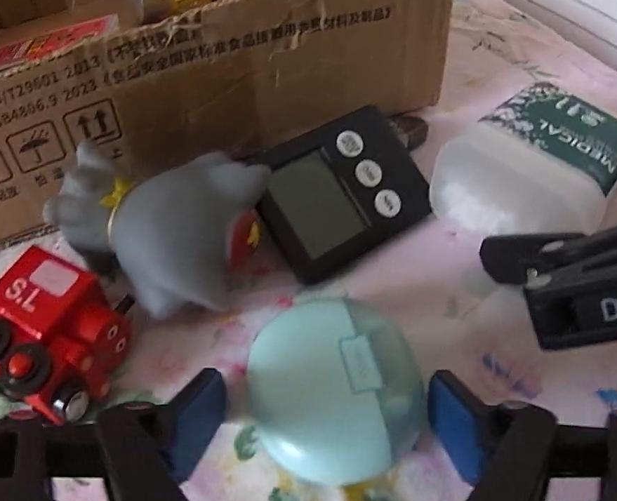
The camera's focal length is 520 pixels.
Work out how far pixel x=67, y=365 is from the camera's viewpoint. I need it in centimetres. Leave out the unit. -> 14.2
Which lies at the greater depth: pixel x=558, y=28 or pixel x=188, y=408? -> pixel x=558, y=28
Tell me how far into the scene pixel x=512, y=242 sits, measured from the camera. I need it in centimetres. Leave out the unit. -> 17.1
Distance, pixel x=512, y=242 to pixel x=98, y=88? I need it in centimetres. Leave out the unit. -> 15.8
Is the camera more than 4.4 cm away from pixel x=590, y=466? Write 1 for yes and 0 for no. -> 1
Tell me the distance from the viewpoint to pixel x=98, y=88. I need it in centimetres. Leave out the unit. -> 17.5
Pixel x=558, y=28 to pixel x=215, y=489, how far? I need it in centimetres. Leave out the unit. -> 51.2
